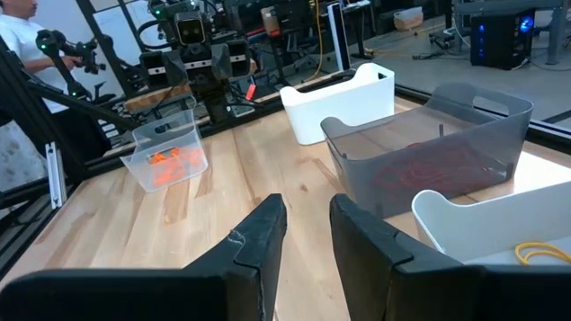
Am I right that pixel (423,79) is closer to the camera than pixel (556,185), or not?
Nope
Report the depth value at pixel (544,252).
23.2 centimetres
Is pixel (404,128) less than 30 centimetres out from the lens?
Nope
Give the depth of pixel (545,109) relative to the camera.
194.6 centimetres
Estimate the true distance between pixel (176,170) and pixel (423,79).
308.8 centimetres
